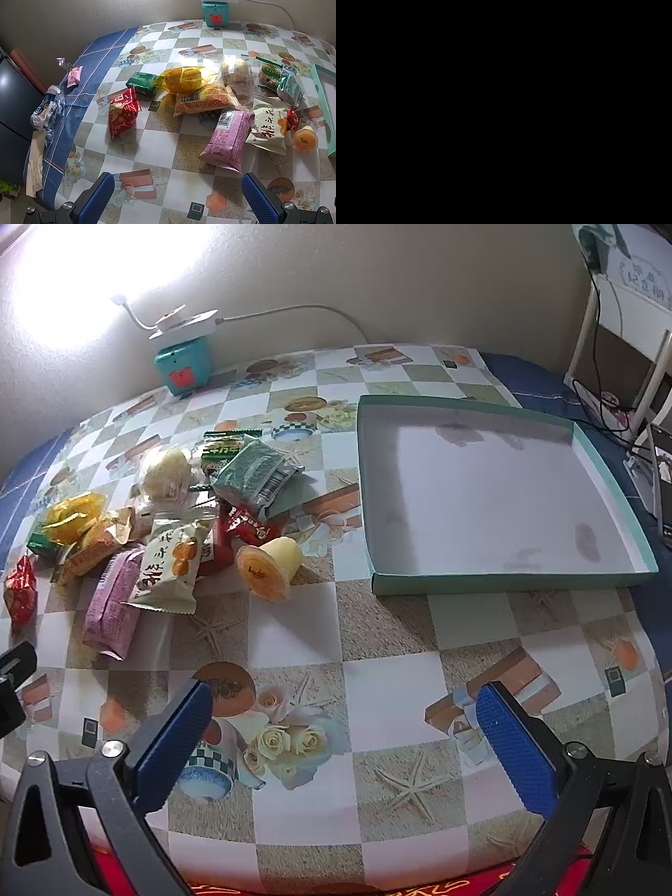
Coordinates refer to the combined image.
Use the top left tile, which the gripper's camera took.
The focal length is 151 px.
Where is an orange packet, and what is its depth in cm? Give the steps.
Pixel: (202, 100)
Edge pixels: (176, 101), (232, 94)
Size in pixels = sqrt((232 - 176)^2 + (101 - 94)^2) = 56 px
Physical size: about 9.4 cm
Depth = focal length * physical size / size in pixels = 151 * 9.4 / 56 = 25.3 cm
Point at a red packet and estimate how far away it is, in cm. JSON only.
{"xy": [122, 112], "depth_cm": 26.0}
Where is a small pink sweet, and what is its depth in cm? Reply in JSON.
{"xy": [74, 75], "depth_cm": 38.8}
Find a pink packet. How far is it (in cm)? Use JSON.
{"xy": [229, 141], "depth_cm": 19.4}
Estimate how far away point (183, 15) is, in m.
0.441
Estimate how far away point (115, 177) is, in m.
0.241
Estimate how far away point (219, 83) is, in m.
0.241
